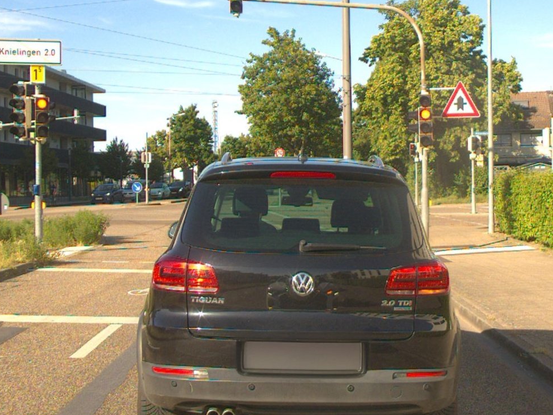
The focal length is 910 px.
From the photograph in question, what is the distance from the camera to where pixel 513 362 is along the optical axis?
8092mm

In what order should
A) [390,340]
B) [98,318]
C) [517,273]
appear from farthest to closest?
1. [517,273]
2. [98,318]
3. [390,340]

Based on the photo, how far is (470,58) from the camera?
50.4 m

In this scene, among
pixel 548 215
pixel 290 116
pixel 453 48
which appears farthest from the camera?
pixel 290 116

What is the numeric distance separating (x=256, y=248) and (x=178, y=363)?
2.26 feet

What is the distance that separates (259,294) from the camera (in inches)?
183

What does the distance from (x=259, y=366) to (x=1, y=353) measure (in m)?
4.29

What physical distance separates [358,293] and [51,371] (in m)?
3.76

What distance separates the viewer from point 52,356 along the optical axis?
26.4 feet

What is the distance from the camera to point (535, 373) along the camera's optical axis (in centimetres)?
757

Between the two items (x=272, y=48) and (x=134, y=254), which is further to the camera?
(x=272, y=48)

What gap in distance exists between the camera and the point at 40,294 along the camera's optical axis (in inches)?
492

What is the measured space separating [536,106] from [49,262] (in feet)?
208

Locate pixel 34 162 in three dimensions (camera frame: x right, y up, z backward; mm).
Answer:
(-19683, 3547, -75178)

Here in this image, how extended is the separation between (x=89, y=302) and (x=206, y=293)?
287 inches

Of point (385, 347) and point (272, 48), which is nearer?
point (385, 347)

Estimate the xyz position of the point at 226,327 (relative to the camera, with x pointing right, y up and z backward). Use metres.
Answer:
(-0.26, -0.59, -4.75)

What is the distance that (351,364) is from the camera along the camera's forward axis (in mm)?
4681

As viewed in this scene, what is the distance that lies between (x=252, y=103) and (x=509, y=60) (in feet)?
79.6

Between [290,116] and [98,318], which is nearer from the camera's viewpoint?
[98,318]

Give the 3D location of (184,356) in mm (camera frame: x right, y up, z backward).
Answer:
(-475, -732, -4768)

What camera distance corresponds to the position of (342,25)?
51.3 meters

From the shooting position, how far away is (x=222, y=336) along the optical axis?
4.65 metres
